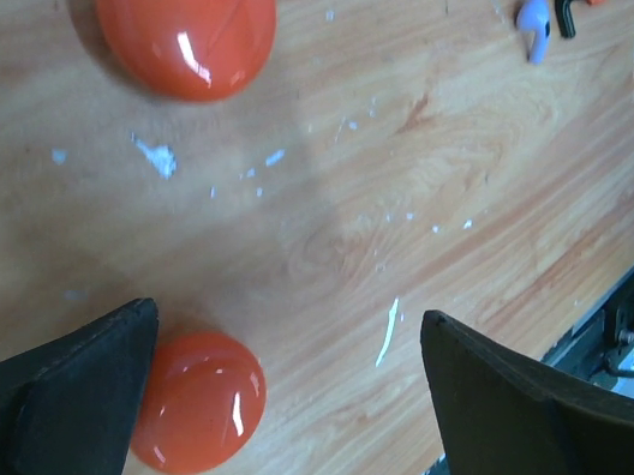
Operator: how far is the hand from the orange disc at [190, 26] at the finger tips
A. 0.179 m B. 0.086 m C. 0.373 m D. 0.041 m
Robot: B
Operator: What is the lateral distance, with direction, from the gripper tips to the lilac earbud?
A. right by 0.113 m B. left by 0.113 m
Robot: A
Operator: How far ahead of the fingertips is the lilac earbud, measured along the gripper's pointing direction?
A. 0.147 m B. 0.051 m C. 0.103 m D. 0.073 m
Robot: A
